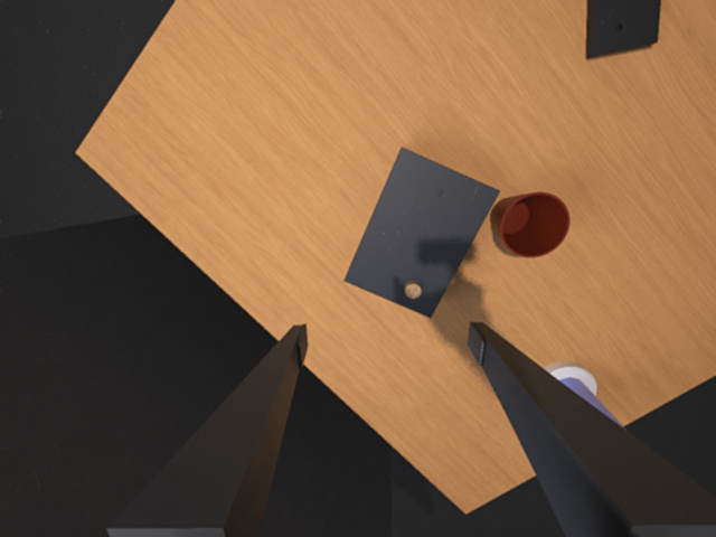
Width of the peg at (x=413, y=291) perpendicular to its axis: 2.1 centimetres
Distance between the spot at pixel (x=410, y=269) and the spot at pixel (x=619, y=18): 38.6 centimetres
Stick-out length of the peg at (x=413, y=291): 1.3 centimetres
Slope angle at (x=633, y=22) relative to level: 0 degrees
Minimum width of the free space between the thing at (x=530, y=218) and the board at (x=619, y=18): 17.9 centimetres
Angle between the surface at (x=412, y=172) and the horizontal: 0 degrees
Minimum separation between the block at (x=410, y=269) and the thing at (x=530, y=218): 1.5 centimetres
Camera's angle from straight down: 18 degrees
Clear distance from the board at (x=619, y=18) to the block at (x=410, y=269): 19.2 centimetres
